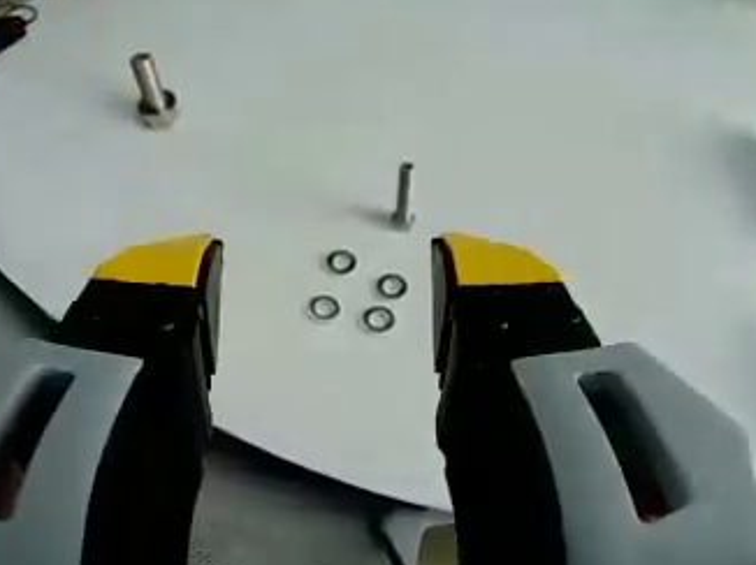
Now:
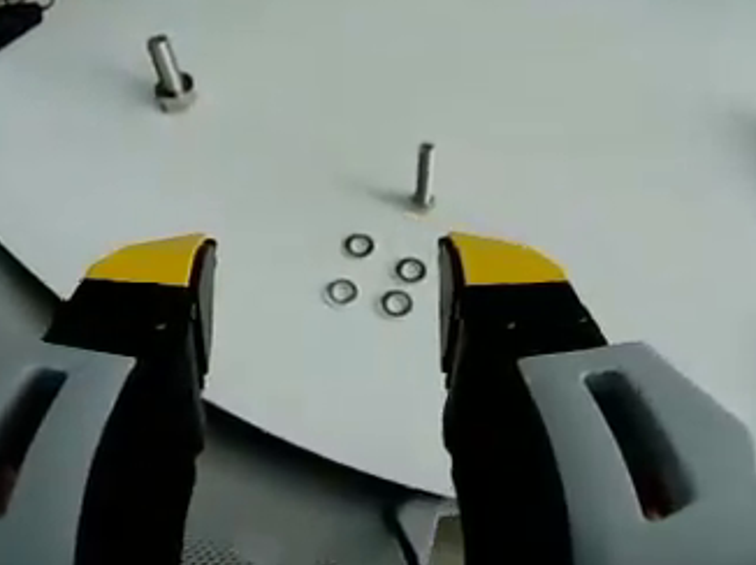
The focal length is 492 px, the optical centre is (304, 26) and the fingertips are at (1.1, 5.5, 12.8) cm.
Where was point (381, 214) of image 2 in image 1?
[362, 231]
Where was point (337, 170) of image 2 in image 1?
[317, 188]
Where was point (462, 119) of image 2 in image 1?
[441, 137]
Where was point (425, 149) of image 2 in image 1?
[406, 168]
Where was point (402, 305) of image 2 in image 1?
[384, 321]
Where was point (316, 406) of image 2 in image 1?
[303, 420]
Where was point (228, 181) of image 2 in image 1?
[212, 196]
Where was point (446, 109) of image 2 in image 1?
[425, 128]
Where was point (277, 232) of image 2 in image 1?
[261, 248]
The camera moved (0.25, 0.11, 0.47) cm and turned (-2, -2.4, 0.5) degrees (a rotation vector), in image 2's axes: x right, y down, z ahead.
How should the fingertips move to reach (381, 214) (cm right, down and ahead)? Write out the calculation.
Same point in image 1: (362, 231)
Lens distortion: small
Corrected for the turn = (362, 231) rotated by (2, 2.4, -0.5) degrees = (384, 212)
Disparity in x = 384 - 381 = 3 px, too small to triangulate
Estimated depth ≈ 30.5 cm
Right of the camera ≈ 5.1 cm
Down from the camera ≈ 12.4 cm
Offset = (right, down, depth) - fingertips = (5.1, 12.4, 30.5) - (1.1, 5.5, 12.8) = (4.0, 6.9, 17.7) cm
Between the fingers? no
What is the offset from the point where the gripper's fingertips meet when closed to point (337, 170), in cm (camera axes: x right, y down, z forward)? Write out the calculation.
Same point in image 1: (317, 188)
Lens distortion: small
Corrected for the turn = (317, 188) rotated by (2, 2.4, -0.5) degrees = (339, 169)
Disparity in x = 339 - 337 = 2 px, too small to triangulate
Estimated depth ≈ 33.9 cm
Right of the camera ≈ 2.3 cm
Down from the camera ≈ 10.3 cm
Offset = (right, down, depth) - fingertips = (2.3, 10.3, 33.9) - (1.1, 5.5, 12.8) = (1.2, 4.8, 21.1) cm
Between the fingers? no
